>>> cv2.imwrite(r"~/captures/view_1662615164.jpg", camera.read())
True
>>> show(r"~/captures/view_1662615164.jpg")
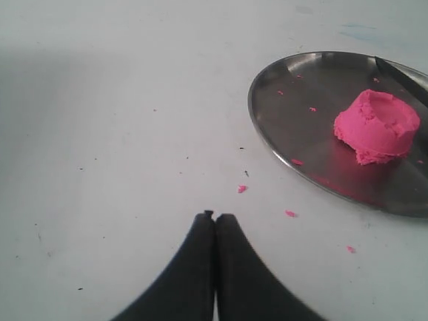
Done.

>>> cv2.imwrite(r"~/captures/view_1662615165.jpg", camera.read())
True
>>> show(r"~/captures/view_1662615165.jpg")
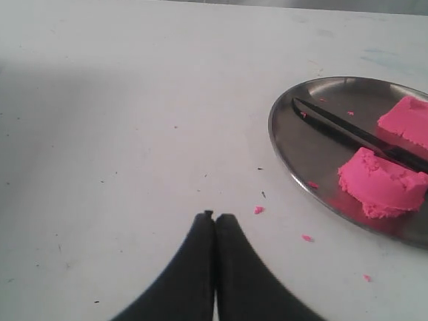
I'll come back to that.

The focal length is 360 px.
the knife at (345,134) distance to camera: 40.6cm
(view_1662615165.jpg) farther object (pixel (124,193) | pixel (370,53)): Pixel (370,53)
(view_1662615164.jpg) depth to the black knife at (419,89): 44.5cm
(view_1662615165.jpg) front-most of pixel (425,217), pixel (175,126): Pixel (425,217)
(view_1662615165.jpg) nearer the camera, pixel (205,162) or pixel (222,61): Pixel (205,162)
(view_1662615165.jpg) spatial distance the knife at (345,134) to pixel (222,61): 20.5cm
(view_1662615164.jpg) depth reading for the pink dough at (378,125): 32.9cm
